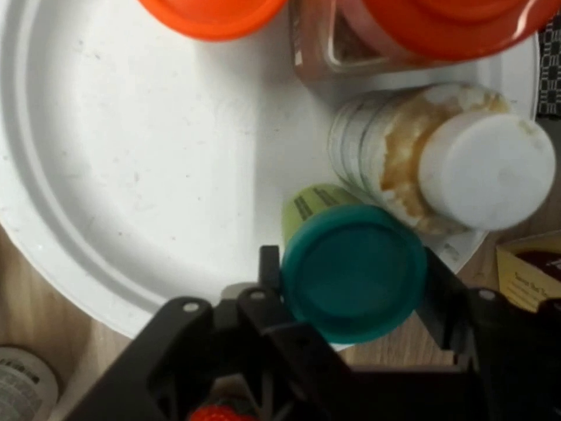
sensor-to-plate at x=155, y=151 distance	18.2 centimetres
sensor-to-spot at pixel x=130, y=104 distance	17.6 centimetres
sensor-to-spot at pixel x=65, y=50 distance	16.6 centimetres
